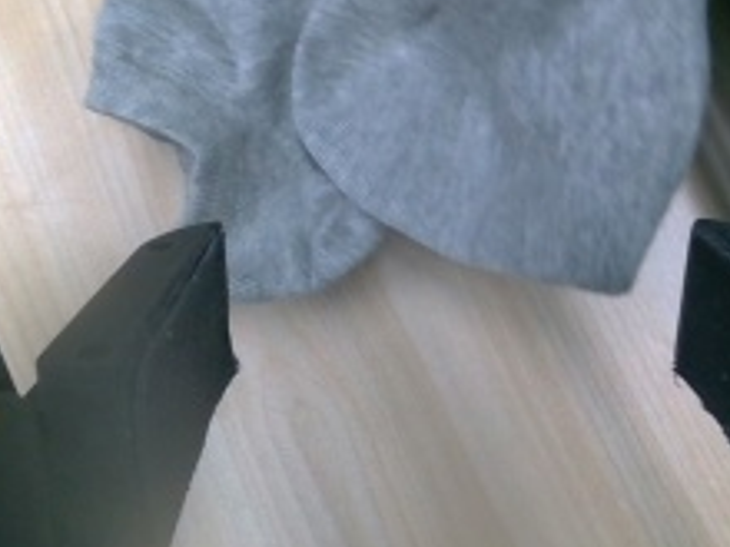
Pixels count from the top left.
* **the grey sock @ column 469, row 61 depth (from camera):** 155 millimeters.
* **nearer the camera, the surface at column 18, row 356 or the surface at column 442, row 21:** The surface at column 442, row 21.
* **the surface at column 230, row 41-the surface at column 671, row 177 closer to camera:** The surface at column 671, row 177.
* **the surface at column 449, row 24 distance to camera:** 157 millimeters.
